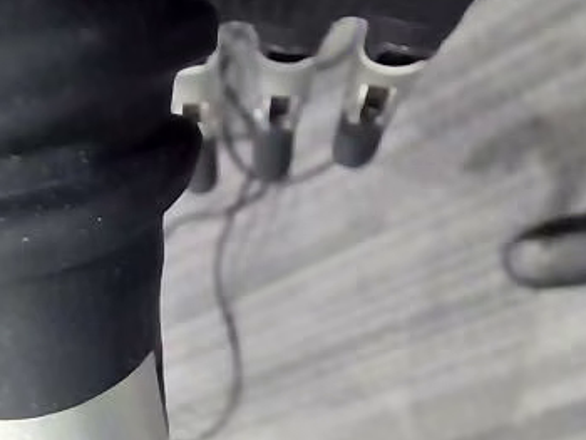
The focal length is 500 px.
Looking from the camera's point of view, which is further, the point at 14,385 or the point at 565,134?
the point at 565,134

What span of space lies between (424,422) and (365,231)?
215 mm

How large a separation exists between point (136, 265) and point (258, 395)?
0.576 metres

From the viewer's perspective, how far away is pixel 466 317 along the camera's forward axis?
0.550 m

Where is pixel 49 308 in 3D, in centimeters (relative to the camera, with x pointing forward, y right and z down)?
(5.4, -2.8, 1.0)

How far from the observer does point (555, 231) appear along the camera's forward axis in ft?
1.750

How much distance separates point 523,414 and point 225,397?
0.323 m

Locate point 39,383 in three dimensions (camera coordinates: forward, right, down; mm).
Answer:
(57, -31, 20)

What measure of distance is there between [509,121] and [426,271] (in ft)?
0.565

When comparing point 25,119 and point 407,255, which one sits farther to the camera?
point 407,255

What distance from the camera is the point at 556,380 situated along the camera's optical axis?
53.4 centimetres

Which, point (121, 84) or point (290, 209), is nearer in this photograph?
point (121, 84)

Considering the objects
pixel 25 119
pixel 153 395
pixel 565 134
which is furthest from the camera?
pixel 565 134

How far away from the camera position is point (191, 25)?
56 mm

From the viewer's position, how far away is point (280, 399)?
0.591m

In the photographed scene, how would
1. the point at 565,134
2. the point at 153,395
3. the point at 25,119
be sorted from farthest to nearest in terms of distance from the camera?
1. the point at 565,134
2. the point at 153,395
3. the point at 25,119

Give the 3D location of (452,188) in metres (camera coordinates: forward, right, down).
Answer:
(0.550, 0.164, -0.033)

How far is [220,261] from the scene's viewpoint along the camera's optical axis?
605mm

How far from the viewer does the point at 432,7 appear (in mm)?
90

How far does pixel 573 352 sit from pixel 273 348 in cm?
30.6

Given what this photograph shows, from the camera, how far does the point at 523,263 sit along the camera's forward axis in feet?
1.765

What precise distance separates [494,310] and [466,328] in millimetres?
34

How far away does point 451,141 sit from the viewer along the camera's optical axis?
21.63 inches
